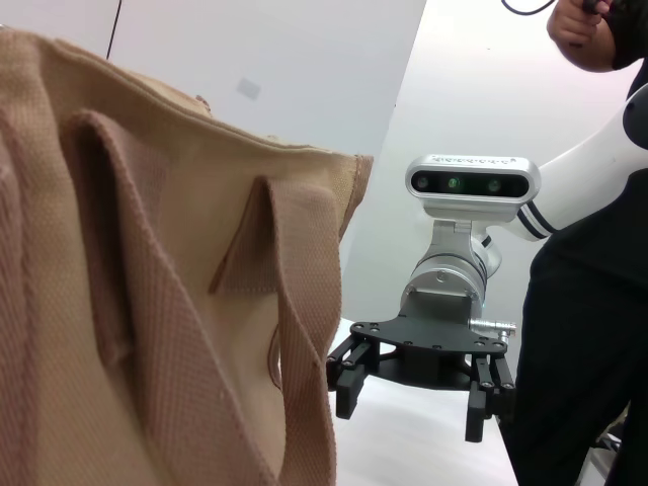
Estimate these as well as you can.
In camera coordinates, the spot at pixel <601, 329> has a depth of 94.0 centimetres.
